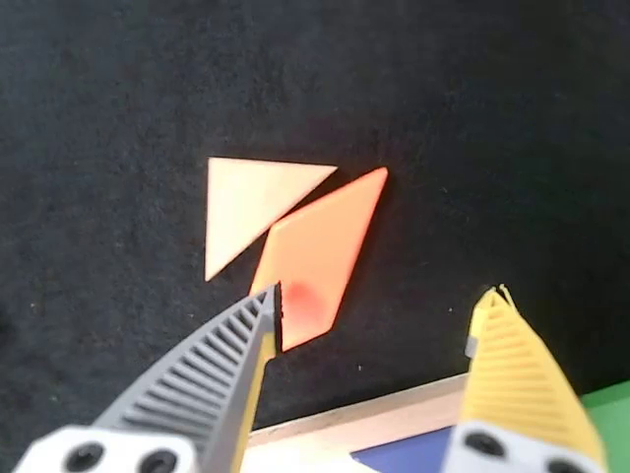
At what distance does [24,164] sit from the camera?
128mm

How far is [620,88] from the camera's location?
11.7 cm

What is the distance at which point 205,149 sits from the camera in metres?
0.126

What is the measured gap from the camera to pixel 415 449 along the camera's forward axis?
13.7 cm

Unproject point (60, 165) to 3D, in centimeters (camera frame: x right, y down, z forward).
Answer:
(-6.9, -1.9, 12.8)

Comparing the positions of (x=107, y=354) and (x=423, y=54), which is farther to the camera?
(x=107, y=354)

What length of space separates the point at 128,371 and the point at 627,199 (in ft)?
0.501

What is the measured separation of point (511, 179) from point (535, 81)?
0.026 meters

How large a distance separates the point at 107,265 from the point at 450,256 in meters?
0.100

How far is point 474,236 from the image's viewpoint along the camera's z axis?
0.414 feet

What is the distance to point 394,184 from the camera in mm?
125

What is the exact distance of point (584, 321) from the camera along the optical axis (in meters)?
0.131

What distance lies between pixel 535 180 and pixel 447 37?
0.148 ft

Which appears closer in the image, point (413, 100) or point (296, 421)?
point (413, 100)

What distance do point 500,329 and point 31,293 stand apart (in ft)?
0.431

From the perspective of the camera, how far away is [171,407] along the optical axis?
0.275 ft

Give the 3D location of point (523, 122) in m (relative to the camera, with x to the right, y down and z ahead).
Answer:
(0.058, -0.029, 0.119)

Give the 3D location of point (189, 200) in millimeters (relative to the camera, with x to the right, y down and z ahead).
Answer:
(-33, -9, 129)

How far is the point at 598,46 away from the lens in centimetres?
11.5

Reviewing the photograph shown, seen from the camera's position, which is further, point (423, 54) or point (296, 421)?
point (296, 421)

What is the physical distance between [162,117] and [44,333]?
0.076 metres
